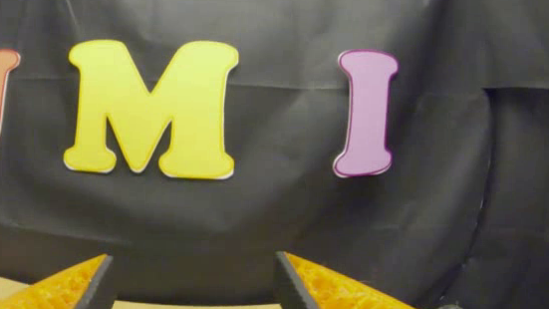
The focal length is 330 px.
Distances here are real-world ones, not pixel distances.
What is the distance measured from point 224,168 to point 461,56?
2.539 ft

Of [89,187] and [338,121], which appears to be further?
[338,121]

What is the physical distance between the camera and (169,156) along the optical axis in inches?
25.07

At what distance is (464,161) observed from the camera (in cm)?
80.8

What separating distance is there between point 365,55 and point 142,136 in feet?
1.82

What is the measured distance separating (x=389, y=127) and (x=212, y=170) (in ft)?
1.43

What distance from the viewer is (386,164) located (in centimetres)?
75.7

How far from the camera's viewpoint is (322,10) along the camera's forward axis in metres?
0.71

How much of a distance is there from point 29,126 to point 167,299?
563 mm

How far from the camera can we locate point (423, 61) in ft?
2.52

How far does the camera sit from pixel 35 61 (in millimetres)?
529

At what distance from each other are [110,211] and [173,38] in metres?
0.45

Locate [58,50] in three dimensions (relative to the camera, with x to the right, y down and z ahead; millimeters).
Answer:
(-459, -255, 543)

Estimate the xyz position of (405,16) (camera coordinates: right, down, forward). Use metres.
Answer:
(0.380, -0.402, 0.750)

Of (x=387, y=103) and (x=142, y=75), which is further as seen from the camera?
(x=387, y=103)

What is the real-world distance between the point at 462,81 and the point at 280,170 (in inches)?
24.48

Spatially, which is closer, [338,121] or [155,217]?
[155,217]

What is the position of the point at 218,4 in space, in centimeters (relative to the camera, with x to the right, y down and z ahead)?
(-11.2, -38.5, 64.8)

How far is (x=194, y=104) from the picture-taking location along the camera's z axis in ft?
2.11

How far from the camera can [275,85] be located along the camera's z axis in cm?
68.5

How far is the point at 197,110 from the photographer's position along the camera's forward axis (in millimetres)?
646
